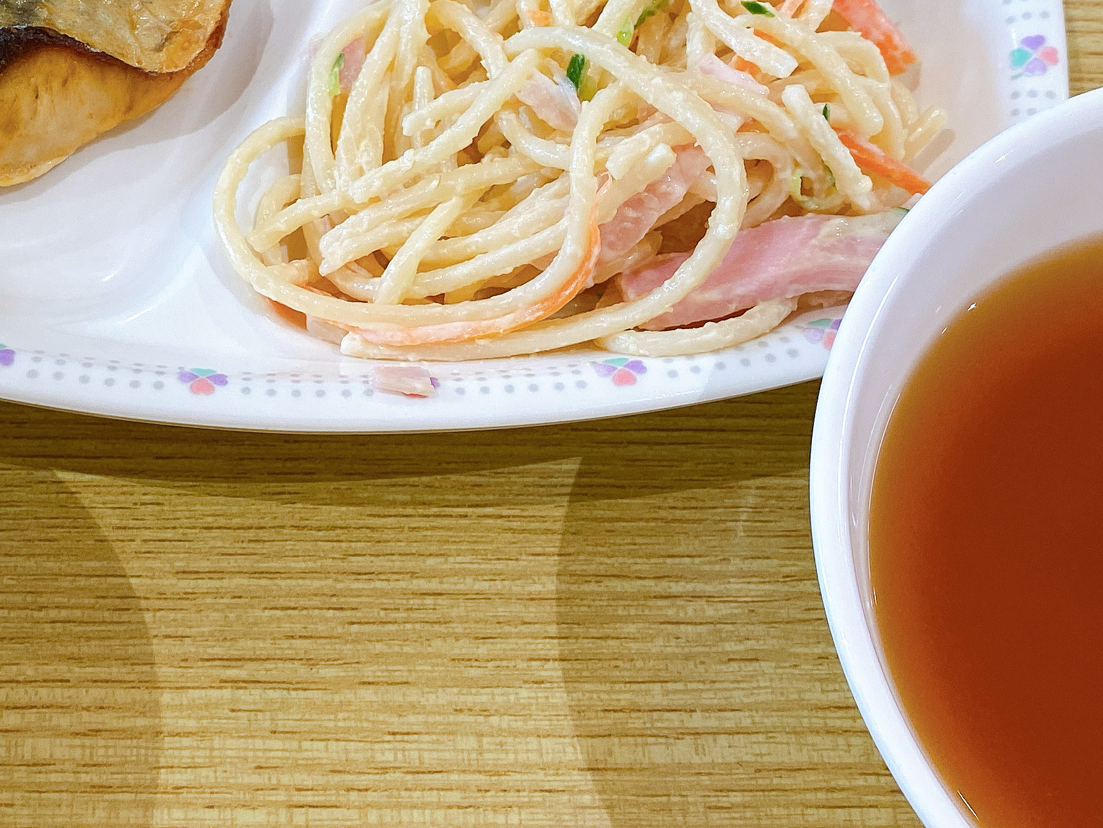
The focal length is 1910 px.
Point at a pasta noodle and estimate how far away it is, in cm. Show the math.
Pixel: (581, 133)
Edge pixels: (226, 246), (896, 40)
Span in the image = sqrt((896 - 226)^2 + (246 - 40)^2) = 701 px
Actual span ≈ 10.6 cm
Distance from the camera = focal length * actual span / span in the image = 1910 * 10.6 / 701 = 28.9 cm
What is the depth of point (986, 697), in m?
0.223
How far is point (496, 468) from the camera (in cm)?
27.7
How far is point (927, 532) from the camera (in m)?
0.229
